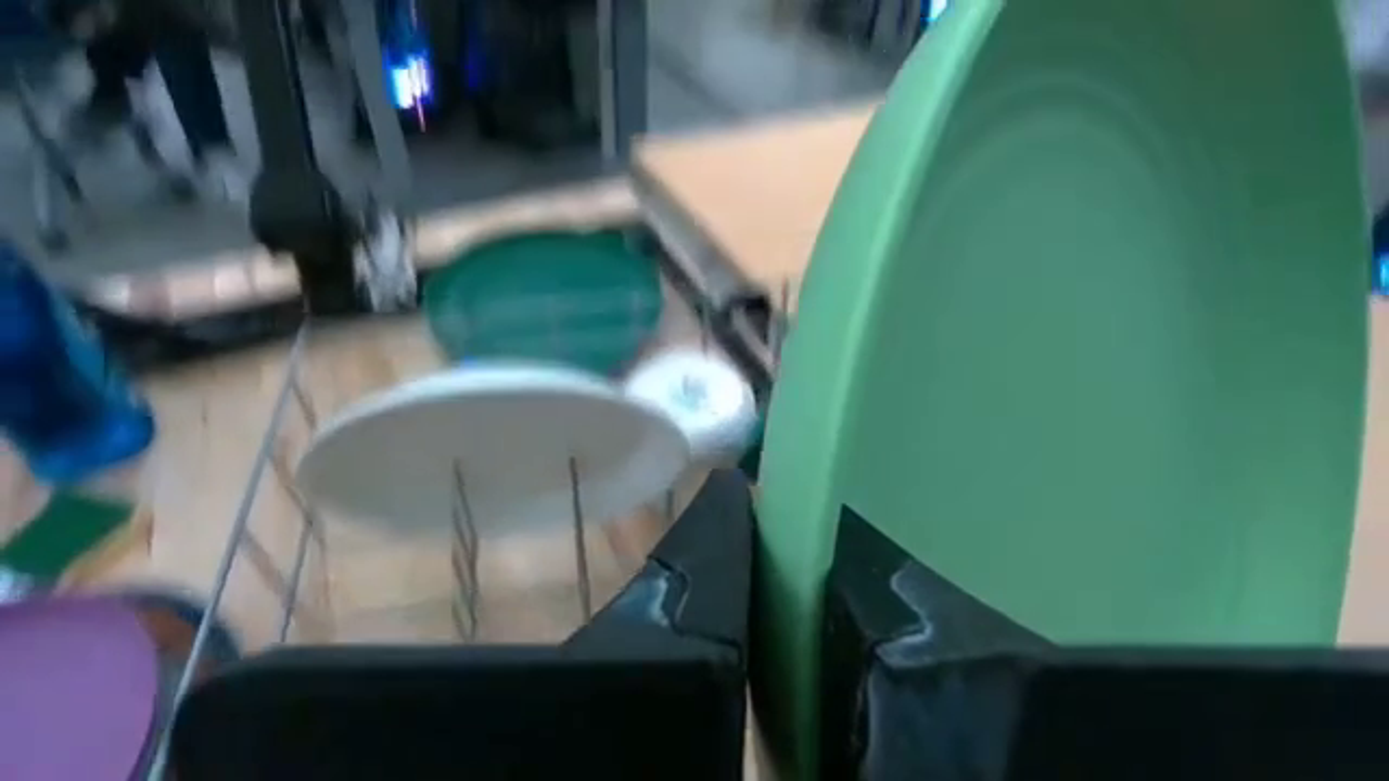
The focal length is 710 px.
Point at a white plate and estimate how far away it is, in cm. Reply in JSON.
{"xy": [500, 419], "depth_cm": 39.8}
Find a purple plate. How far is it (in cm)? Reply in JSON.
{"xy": [79, 684], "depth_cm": 42.7}
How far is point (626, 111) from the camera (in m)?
2.599
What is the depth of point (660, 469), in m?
0.482
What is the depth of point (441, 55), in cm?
286.4
